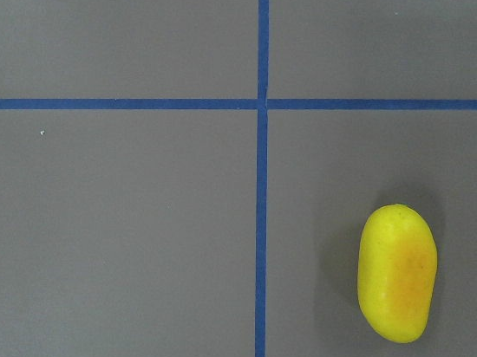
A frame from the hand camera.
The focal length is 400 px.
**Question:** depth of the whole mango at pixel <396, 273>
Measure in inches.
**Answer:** 13.0

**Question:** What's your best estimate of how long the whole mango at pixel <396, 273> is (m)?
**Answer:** 0.116

